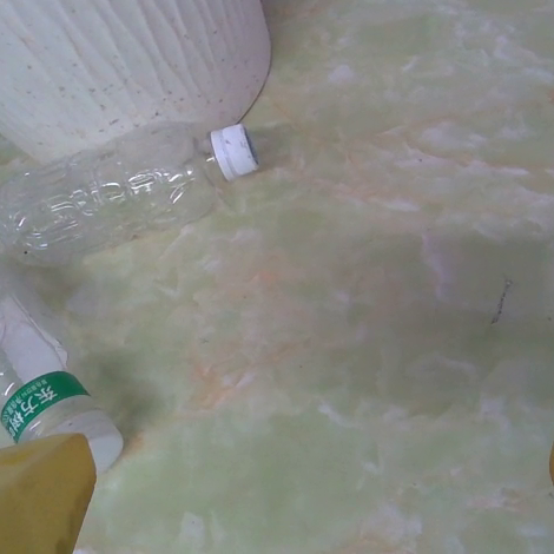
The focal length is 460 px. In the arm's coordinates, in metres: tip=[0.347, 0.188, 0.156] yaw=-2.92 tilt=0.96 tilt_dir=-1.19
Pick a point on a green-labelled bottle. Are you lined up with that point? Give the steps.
Green-labelled bottle: pixel (2, 377)
Spot straight below the gripper: (389, 493)
Gap right in the picture ≈ -0.181 m
Gap up in the picture ≈ 0.053 m
Picture right, in the arm's axes = (cos(yaw), sin(yaw)) = (cos(-2.92), sin(-2.92)) = (-0.976, -0.220)
Picture up, in the arm's axes = (-sin(yaw), cos(yaw)) = (0.220, -0.976)
Move = gap right × picture right + gap up × picture up = -0.181 × (-0.976, -0.220) + 0.053 × (0.220, -0.976) = (0.188, -0.012) m
Target = tip + move = (0.347, 0.188) + (0.188, -0.012) = (0.535, 0.176) m
Length of the move = √(0.188² + (-0.012)²) = 0.188 m
Lined up (within 0.02 m)? 0.188 ≥ 0.02, so no
